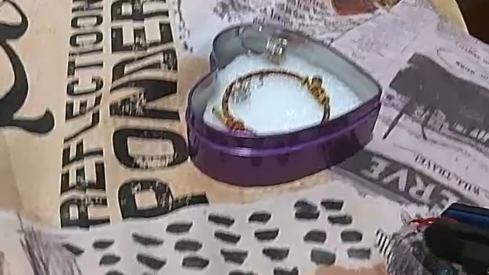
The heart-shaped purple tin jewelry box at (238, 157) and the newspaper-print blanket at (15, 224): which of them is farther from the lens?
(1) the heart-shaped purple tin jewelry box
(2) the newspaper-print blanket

(1) the heart-shaped purple tin jewelry box

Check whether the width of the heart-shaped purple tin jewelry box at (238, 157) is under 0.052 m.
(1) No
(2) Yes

(1) No

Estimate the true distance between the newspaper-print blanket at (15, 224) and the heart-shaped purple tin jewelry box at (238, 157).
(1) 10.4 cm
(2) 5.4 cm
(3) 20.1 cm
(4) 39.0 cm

(1) 10.4 cm

